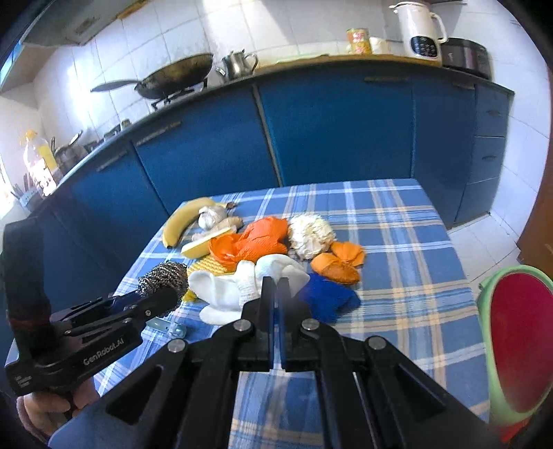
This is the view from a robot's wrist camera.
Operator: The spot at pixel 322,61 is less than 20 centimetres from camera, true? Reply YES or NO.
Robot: NO
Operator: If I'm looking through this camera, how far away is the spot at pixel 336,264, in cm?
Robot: 22.2 centimetres
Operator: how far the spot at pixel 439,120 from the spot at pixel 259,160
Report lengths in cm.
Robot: 63.7 centimetres
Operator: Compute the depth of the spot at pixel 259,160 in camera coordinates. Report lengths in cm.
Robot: 56.7 centimetres
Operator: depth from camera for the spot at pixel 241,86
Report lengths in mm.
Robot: 436 millimetres
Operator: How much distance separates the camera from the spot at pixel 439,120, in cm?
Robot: 49.2 centimetres
